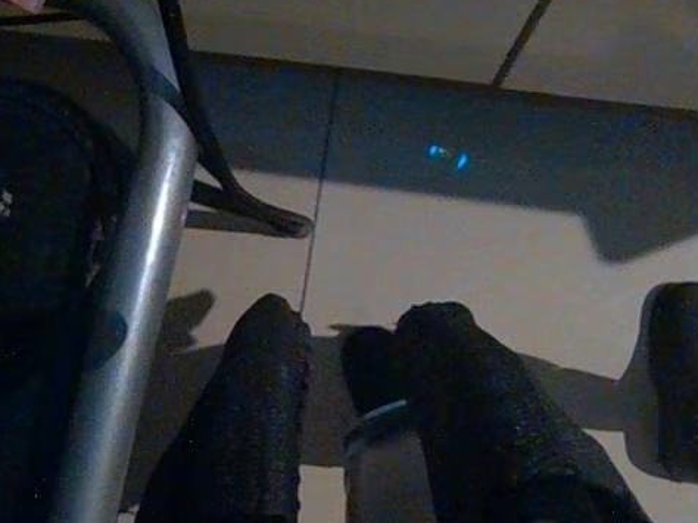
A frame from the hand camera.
Prompt: The spot at (93, 445) and the spot at (583, 254): which of them is farther from the lens?
Response: spot at (583, 254)

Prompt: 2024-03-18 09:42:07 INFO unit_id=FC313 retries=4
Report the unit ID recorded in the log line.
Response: The unit ID is FC313.

Prompt: Identify whichever of the spot at (106, 6) and the spot at (261, 479) lies farther from the camera.
Response: spot at (106, 6)

Prompt: Give me the depth of the spot at (548, 367). (Unit: millimeters)
Response: 630

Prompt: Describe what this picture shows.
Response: Two dark, textured gripper fingers point over a pale tiled floor crossed by shadows, with a shiny grey metal tube and a dark object on the left.

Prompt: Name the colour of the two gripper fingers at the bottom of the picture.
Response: Black

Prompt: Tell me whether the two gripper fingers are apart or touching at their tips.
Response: The tips of the two fingers are apart.

